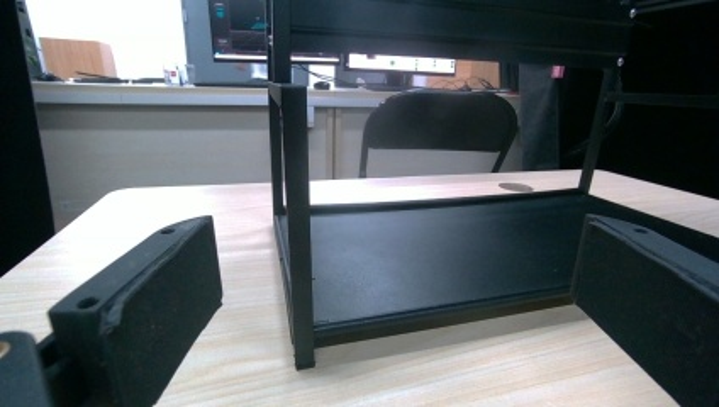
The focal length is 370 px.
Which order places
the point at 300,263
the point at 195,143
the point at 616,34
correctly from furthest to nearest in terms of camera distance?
1. the point at 195,143
2. the point at 616,34
3. the point at 300,263

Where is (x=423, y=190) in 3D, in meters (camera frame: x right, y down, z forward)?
(0.088, -0.019, 0.511)

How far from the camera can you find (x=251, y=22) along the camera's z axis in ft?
5.52

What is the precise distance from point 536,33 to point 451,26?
9.1cm

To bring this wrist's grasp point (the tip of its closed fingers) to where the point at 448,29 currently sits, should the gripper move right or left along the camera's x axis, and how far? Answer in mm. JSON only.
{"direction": "right", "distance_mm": 68}

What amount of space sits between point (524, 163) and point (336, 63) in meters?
1.02

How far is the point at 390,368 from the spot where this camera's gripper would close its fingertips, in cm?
10.6

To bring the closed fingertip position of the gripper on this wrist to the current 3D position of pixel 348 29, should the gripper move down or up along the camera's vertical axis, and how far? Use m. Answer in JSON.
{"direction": "up", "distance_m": 0.151}

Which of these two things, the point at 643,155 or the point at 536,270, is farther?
the point at 643,155

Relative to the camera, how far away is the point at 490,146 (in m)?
1.14

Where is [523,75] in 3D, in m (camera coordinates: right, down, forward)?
(0.703, -0.555, 1.578)

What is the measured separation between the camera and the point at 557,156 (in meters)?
1.54

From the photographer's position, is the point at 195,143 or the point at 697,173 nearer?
the point at 697,173

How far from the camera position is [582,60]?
14.54 inches

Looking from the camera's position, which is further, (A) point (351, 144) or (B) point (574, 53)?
(A) point (351, 144)

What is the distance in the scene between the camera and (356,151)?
1.66m

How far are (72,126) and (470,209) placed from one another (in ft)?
4.78

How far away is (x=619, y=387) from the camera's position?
180 millimetres

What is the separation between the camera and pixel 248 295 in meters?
0.24

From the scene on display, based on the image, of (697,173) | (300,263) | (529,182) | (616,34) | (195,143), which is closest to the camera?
(300,263)

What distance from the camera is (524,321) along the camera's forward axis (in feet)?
0.75

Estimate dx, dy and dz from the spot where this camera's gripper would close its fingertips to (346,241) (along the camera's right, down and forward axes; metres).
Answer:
(-0.020, 0.023, 0.196)

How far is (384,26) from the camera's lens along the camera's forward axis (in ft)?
1.00

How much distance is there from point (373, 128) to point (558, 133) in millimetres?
902

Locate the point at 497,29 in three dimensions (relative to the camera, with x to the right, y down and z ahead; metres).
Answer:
(0.125, -0.158, 0.332)

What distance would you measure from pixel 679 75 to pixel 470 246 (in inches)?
52.65

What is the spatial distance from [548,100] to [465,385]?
156.0cm
